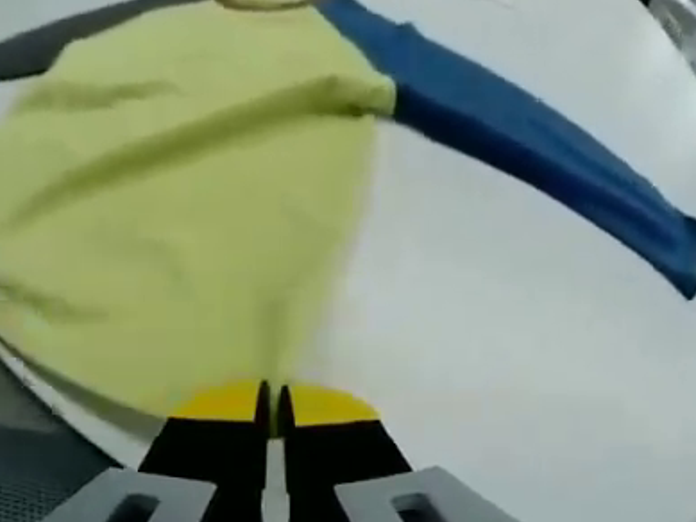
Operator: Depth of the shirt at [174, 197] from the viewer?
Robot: about 19.7 cm
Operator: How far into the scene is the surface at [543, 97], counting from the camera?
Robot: about 29.0 cm
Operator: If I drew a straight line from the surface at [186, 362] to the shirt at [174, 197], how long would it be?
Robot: about 9.9 cm
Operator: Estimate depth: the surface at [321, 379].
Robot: about 16.7 cm
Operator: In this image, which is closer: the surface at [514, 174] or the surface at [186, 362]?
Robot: the surface at [186, 362]
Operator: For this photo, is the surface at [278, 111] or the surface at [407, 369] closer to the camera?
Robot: the surface at [407, 369]
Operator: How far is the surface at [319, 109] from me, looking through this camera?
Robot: about 23.5 cm
